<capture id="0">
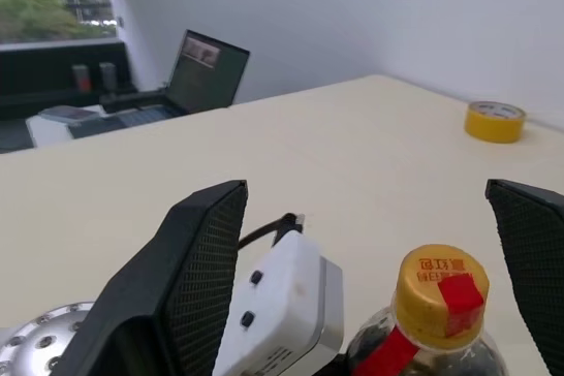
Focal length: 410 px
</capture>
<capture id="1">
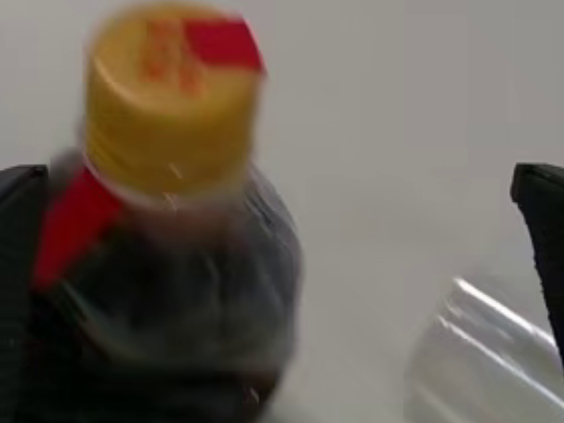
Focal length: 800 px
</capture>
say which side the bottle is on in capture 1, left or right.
Left

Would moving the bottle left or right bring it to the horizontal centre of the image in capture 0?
Left

